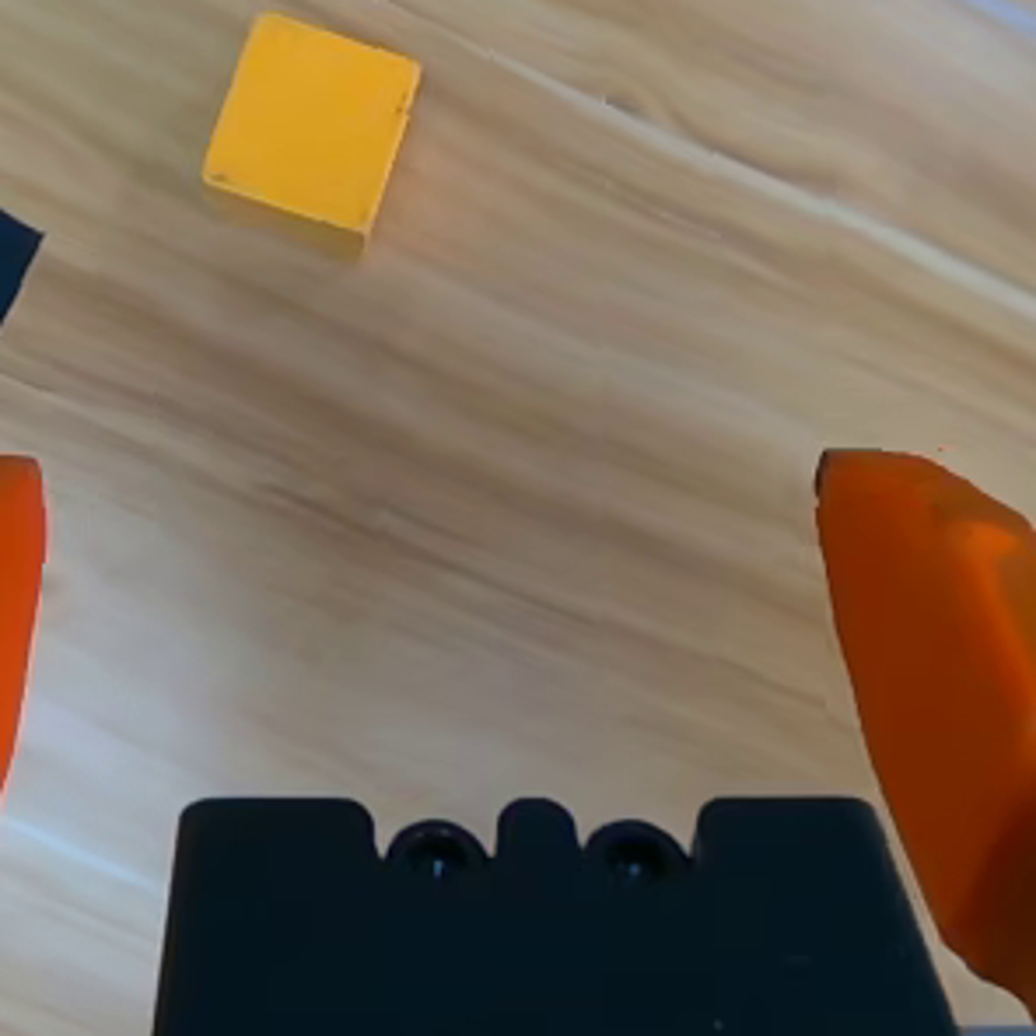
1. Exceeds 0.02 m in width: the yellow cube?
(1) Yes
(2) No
(1) Yes
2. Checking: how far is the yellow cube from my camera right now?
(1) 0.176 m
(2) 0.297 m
(2) 0.297 m
